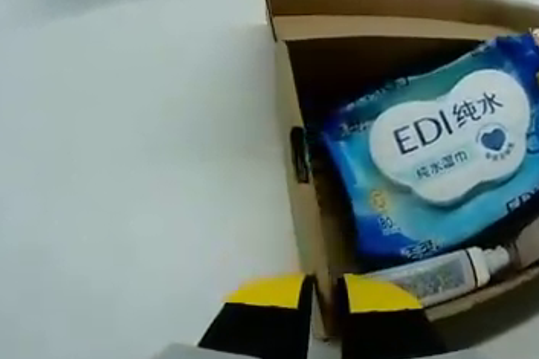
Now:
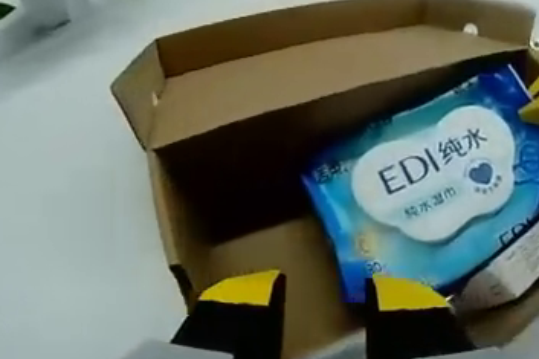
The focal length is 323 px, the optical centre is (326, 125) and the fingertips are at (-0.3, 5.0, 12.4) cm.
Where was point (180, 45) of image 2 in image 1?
out of view
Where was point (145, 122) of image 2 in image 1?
[271, 24]
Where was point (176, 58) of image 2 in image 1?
[280, 0]
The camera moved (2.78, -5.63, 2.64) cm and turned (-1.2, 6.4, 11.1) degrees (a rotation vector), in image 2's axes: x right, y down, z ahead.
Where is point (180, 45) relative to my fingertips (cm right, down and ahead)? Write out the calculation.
In image 1: out of view, so can't triangulate
Estimated depth ≈ 26.5 cm
Right of the camera ≈ -13.2 cm
Down from the camera ≈ -7.3 cm
From the fingertips = (right, down, depth) - fingertips = (-13.2, -7.3, 26.5) - (-0.3, 5.0, 12.4) = (-12.9, -12.3, 14.1) cm
Between the fingers? no
